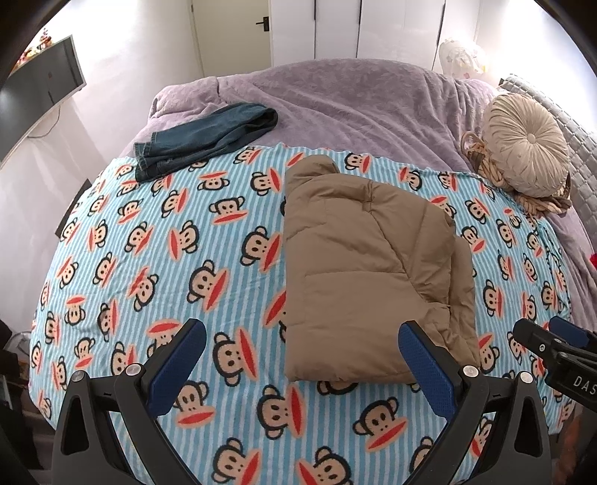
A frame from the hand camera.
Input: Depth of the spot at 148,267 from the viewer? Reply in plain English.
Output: The camera sees the spot at 148,267 at a depth of 14.5 in.
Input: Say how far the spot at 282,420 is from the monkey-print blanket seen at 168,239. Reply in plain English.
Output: The actual distance between the spot at 282,420 and the monkey-print blanket seen at 168,239 is close to 14.8 in.
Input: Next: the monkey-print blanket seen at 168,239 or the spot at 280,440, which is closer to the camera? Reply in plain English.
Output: The nearer to the camera, of the monkey-print blanket seen at 168,239 and the spot at 280,440, is the spot at 280,440.
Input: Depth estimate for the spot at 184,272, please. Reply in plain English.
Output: The scene depth at the spot at 184,272 is 14.4 in.
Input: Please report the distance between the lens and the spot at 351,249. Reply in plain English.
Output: Along the camera's viewing axis, the spot at 351,249 is 10.9 in out.
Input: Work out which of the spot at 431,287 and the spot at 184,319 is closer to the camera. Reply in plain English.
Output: Of the spot at 431,287 and the spot at 184,319, the shallower in depth is the spot at 431,287.
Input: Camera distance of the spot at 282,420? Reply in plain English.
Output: Relative to the camera, the spot at 282,420 sits at a depth of 10.1 in.
